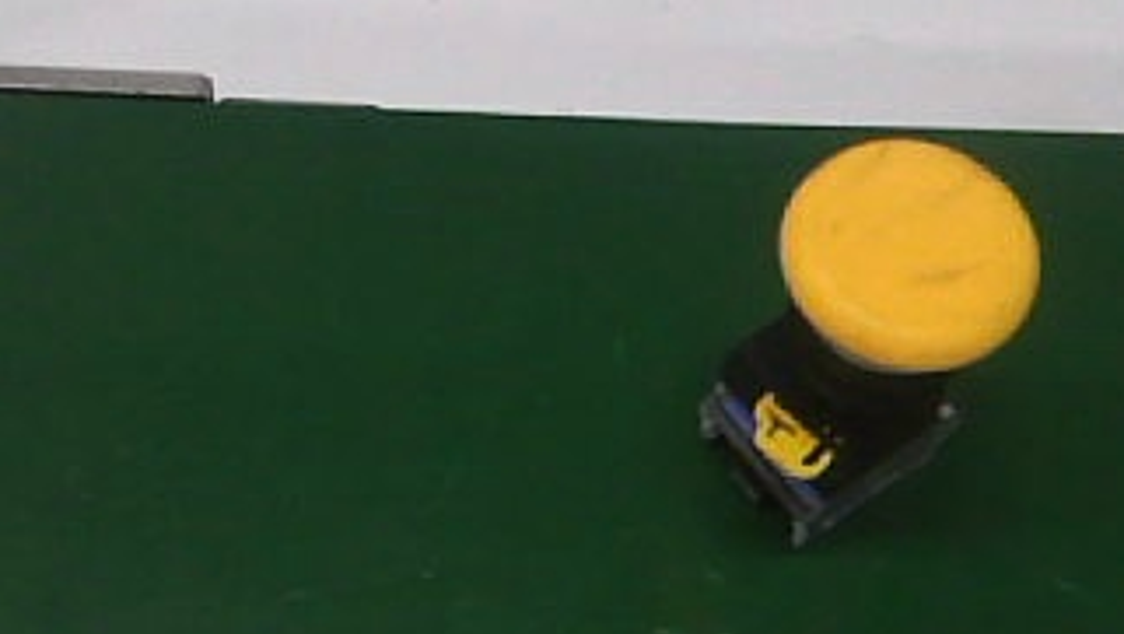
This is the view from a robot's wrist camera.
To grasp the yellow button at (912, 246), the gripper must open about 4 cm.
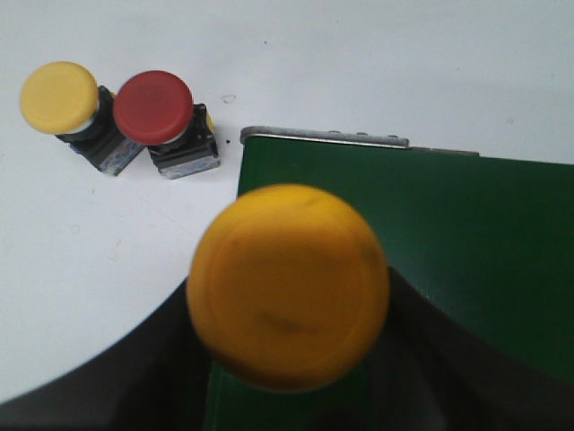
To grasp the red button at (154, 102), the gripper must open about 4 cm.
